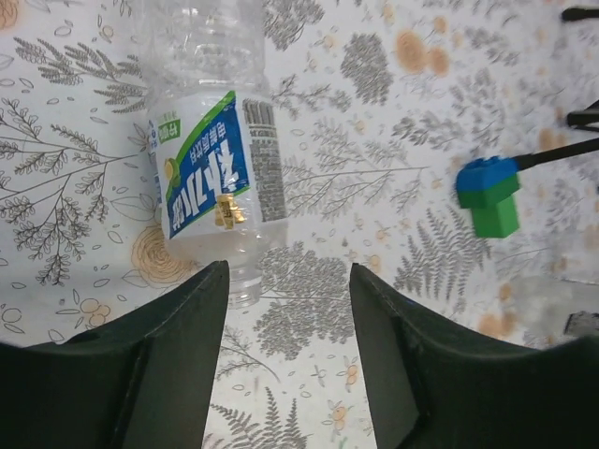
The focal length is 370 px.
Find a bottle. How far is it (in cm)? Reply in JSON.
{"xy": [211, 117], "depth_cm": 18.1}
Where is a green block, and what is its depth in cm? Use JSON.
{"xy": [496, 222], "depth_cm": 37.4}
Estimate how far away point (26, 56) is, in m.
0.196
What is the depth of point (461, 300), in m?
0.389
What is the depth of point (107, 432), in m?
0.061
